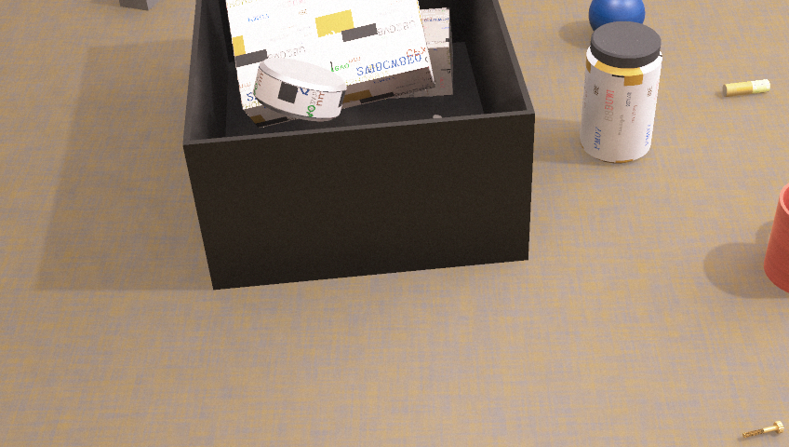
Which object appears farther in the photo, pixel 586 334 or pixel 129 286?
pixel 129 286

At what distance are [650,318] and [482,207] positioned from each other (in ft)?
0.592

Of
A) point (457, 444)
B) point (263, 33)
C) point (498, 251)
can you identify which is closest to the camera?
point (457, 444)

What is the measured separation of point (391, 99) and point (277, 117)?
0.175m

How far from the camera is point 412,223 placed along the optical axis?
39.66 inches

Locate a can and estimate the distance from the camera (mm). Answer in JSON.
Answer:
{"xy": [299, 89], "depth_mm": 1001}

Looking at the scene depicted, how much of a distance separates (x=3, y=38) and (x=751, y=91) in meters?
0.921

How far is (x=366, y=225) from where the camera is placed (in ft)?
3.293

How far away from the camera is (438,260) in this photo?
3.411 ft

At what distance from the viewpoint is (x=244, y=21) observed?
3.665 feet

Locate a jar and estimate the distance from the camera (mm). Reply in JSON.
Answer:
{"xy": [620, 91], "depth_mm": 1091}

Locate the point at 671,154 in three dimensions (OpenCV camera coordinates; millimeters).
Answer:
(293, -73, 1164)

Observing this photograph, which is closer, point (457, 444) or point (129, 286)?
point (457, 444)

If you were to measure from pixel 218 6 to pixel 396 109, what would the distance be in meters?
0.241

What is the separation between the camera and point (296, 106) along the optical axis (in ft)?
3.301

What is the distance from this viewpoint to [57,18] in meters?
1.441

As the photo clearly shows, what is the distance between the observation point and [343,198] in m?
0.981

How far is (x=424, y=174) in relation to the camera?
38.24 inches

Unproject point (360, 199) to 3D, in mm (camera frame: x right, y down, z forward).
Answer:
(-30, -21, 983)
